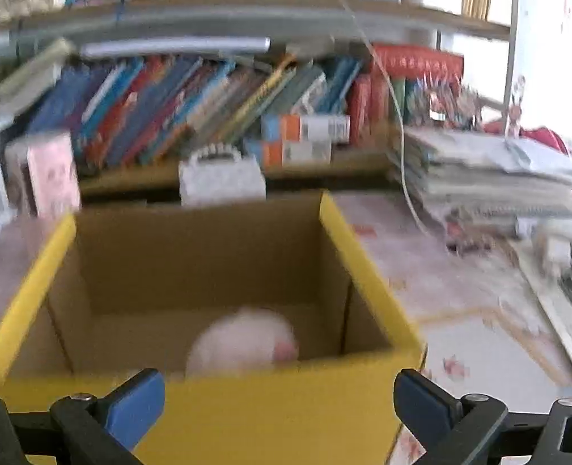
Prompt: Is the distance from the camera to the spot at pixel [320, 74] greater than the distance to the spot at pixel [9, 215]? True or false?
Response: true

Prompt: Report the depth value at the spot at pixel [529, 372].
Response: roughly 13.3 inches

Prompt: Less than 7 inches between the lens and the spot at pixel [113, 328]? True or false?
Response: false

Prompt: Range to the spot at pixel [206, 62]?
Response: roughly 26.1 inches

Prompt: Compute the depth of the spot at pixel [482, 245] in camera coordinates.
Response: roughly 21.4 inches

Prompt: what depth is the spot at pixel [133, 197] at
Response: roughly 26.8 inches

